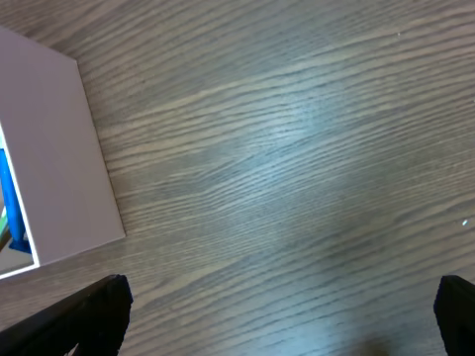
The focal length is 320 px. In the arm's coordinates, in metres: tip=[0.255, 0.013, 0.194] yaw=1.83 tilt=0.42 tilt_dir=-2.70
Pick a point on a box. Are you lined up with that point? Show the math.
Box: at (22, 78)
Spot straight below the gripper: (296, 210)
Gap right in the picture ≈ -0.212 m
Gap up in the picture ≈ 0.107 m
Picture right, in the arm's axes = (cos(yaw), sin(yaw)) = (cos(1.83), sin(1.83)) = (-0.256, 0.967)
Picture up, in the arm's axes = (-sin(yaw), cos(yaw)) = (-0.967, -0.256)
Move = gap right · picture right + gap up · picture up = -0.212 · (-0.256, 0.967) + 0.107 · (-0.967, -0.256) = (-0.049, -0.232) m
Target = tip + move = (0.255, 0.013) + (-0.049, -0.232) = (0.206, -0.219) m
Distance to move = √((-0.049)² + (-0.232)²) = 0.237 m
Lined up (within 0.02 m)? 0.237 ≥ 0.02, so no
